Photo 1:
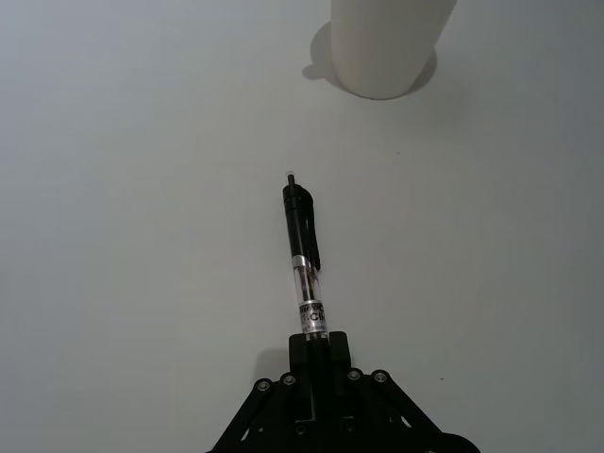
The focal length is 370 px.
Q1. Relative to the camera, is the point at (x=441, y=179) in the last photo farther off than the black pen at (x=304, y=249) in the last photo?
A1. Yes.

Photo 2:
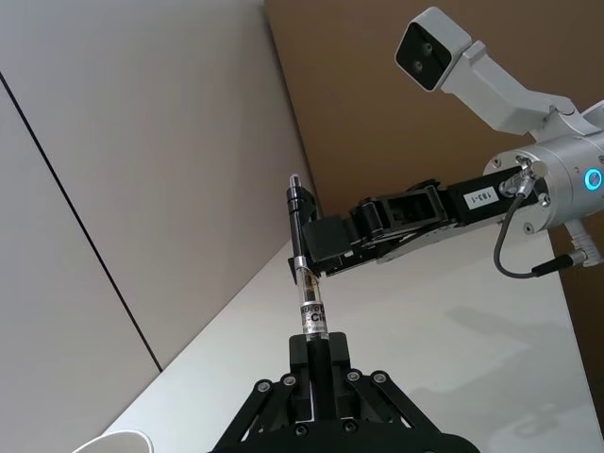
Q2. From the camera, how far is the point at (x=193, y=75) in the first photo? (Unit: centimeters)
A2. 24.7

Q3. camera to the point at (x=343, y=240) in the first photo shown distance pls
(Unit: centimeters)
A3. 20.3

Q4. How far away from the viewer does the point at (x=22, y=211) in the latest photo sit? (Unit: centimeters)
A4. 39.7

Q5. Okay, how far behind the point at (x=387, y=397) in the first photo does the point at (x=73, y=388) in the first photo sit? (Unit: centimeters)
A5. 3.0

